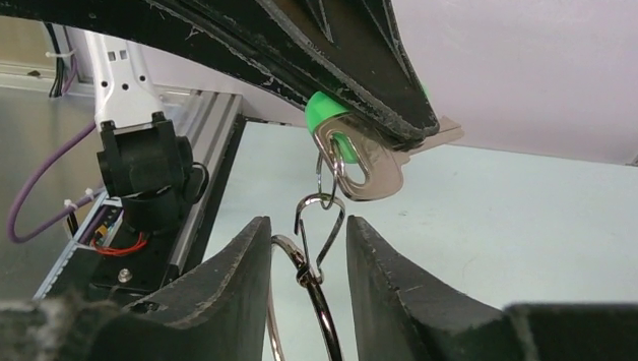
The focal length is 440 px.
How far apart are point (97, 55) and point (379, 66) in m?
0.36

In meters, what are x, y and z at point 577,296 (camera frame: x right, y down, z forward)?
(0.299, 0.134, 0.509)

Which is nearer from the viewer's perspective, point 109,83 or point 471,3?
point 109,83

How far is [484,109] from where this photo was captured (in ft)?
2.44

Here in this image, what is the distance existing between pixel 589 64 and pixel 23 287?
0.82 m

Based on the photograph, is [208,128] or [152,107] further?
[208,128]

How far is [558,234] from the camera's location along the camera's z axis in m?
0.58

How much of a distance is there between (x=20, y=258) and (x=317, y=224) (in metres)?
0.34

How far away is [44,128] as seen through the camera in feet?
2.10

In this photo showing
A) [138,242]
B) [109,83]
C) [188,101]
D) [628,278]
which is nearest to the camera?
[109,83]

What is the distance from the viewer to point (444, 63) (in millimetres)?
695

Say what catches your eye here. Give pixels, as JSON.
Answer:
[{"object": "wire clip", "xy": [320, 234]}, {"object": "keyring", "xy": [327, 336]}]

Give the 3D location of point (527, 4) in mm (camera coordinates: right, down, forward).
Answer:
(300, -253, 628)

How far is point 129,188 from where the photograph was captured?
16.44 inches

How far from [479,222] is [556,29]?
1.044ft

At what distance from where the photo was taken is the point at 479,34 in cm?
66.1

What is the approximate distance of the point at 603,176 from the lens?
689mm

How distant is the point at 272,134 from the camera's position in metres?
0.69
